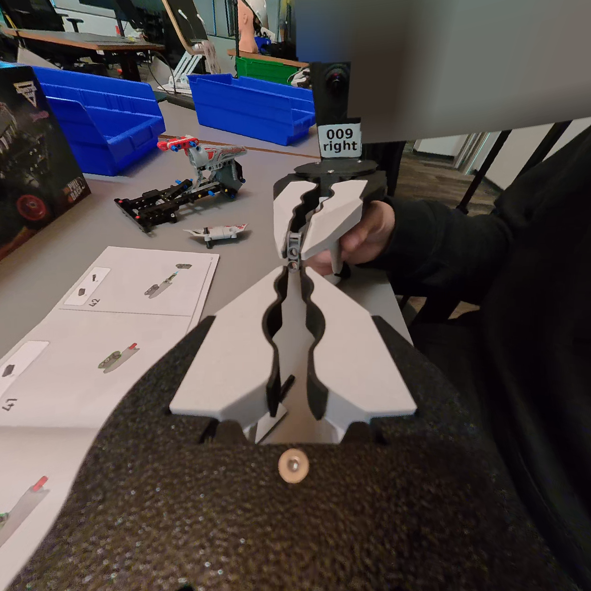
| distance from camera to the spot at pixel (x=196, y=66) (cm) | 104.6 |
| the spot at pixel (x=103, y=42) range from camera (cm) | 227.8 |
| the spot at pixel (x=394, y=200) z-depth (cm) | 26.9 |
